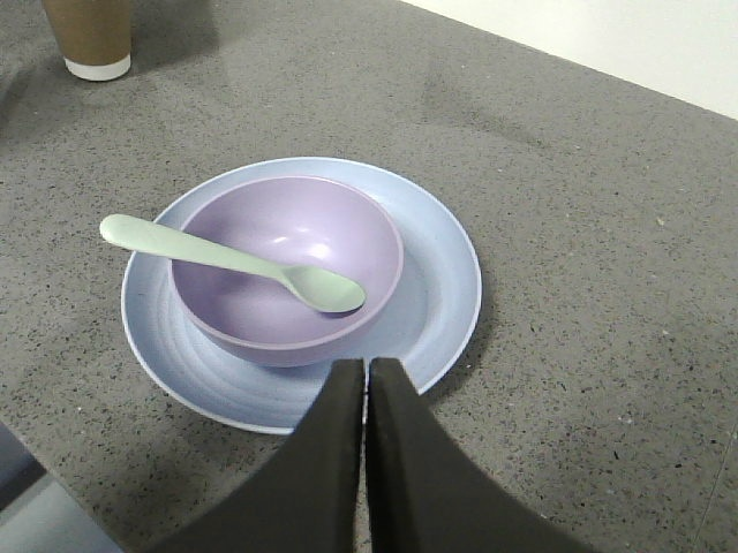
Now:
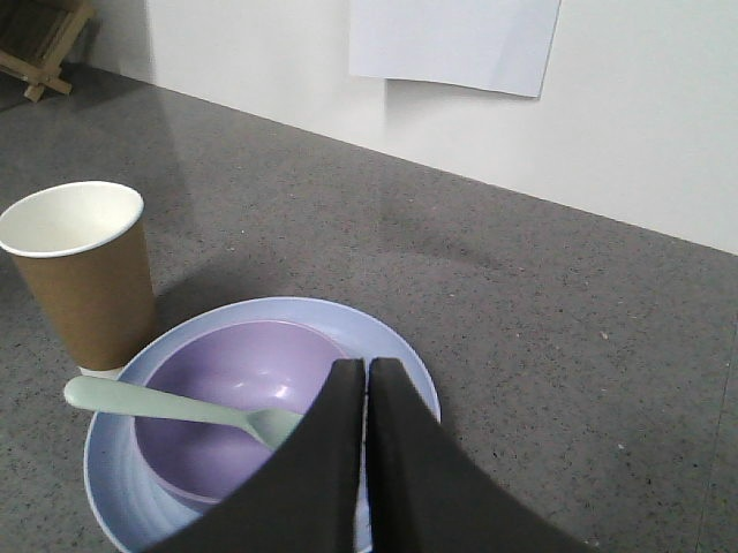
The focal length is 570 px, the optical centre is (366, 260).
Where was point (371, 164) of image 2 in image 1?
[422, 24]
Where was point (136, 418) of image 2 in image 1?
[174, 262]
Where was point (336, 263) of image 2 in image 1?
[378, 128]
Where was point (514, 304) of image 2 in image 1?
[567, 184]
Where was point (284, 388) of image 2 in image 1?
[323, 248]
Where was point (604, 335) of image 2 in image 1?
[660, 222]
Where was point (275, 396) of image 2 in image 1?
[313, 255]
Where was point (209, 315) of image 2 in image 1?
[246, 169]
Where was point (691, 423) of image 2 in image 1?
out of view
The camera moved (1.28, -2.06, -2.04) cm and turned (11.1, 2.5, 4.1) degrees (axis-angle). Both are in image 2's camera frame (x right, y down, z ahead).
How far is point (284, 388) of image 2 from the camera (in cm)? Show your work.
Same point in image 1: (323, 248)
Lens distortion: small
Without the rotation = (323, 248) rotated by (-11.1, -2.5, -4.1) degrees = (300, 364)
Shift in y = 364 − 388 = -24 px
Pixels from centre = 364 − 260 = 104 px
Depth = (focal length × move down − pixels from centre × move ahead) ÷ shift = (570 × (-2.06) − 104 × (-2.04)) ÷ (-24) = (-1174.2 − (-212.16)) ÷ (-24) = -962.04 ÷ (-24) = 40.1 cm
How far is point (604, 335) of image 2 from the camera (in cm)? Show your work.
Same point in image 1: (660, 222)
Lens distortion: small
Without the rotation = (660, 222) rotated by (-11.1, -2.5, -4.1) degrees = (630, 313)
Shift in x = 630 − 604 = 26 px
Pixels from centre = 630 − 366 = 264 px
Depth = (focal length × move right − pixels from centre × move ahead) ÷ shift = (570 × 1.28 − 264 × (-2.04)) ÷ 26 = (729.6 − (-538.56)) ÷ 26 = 1268.16 ÷ 26 = 48.8 cm
